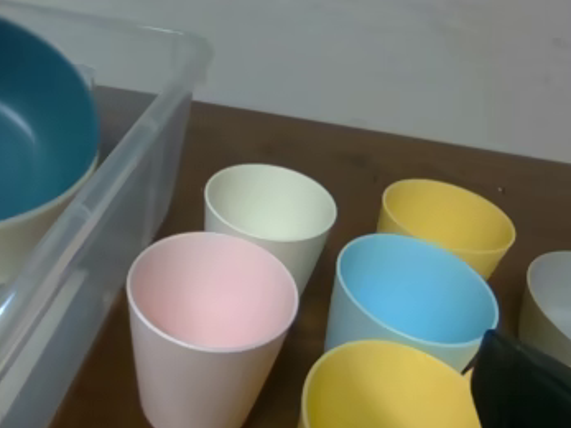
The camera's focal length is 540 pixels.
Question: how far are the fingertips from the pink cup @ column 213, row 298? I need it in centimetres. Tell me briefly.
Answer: It's 19.1 centimeters.

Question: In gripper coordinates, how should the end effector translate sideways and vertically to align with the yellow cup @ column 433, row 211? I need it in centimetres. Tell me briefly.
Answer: You'd move 14.5 centimeters to the right and 9.7 centimeters down.

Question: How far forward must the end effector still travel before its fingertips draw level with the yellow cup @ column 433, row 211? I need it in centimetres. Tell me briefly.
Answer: The yellow cup @ column 433, row 211: 23.9 centimeters.

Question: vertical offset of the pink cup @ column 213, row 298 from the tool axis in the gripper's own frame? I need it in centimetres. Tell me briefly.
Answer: You'd move 10.7 centimeters down.

